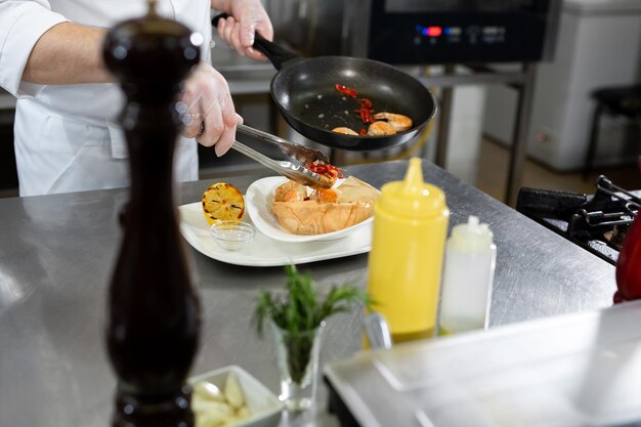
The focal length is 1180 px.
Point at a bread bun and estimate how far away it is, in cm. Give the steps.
Pixel: (325, 211)
Endpoints: (274, 214), (375, 200)
Size in the image = √((375 − 274)² + (214 − 200)²) = 102 px
Real size ≈ 14.9 cm
Depth = focal length × real size / size in the image = 1180 × 14.9 / 102 = 172.4 cm
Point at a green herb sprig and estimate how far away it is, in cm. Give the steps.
Pixel: (303, 314)
Endpoints: (259, 335), (347, 285)
Size in the image = √((347 − 259)² + (335 − 285)²) = 101 px
Real size ≈ 11.4 cm
Depth = focal length × real size / size in the image = 1180 × 11.4 / 101 = 133.2 cm
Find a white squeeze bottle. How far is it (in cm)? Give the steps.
Pixel: (467, 278)
Endpoints: (460, 331), (475, 216)
Size in the image = √((475 − 460)² + (331 − 216)²) = 116 px
Real size ≈ 13.6 cm
Depth = focal length × real size / size in the image = 1180 × 13.6 / 116 = 138.3 cm
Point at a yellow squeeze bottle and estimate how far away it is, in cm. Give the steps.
Pixel: (409, 254)
Endpoints: (404, 340), (413, 158)
Size in the image = √((413 − 404)² + (340 − 158)²) = 182 px
Real size ≈ 20.7 cm
Depth = focal length × real size / size in the image = 1180 × 20.7 / 182 = 134.2 cm
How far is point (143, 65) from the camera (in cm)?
110.2
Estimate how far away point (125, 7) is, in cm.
205.9
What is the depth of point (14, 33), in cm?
181.5
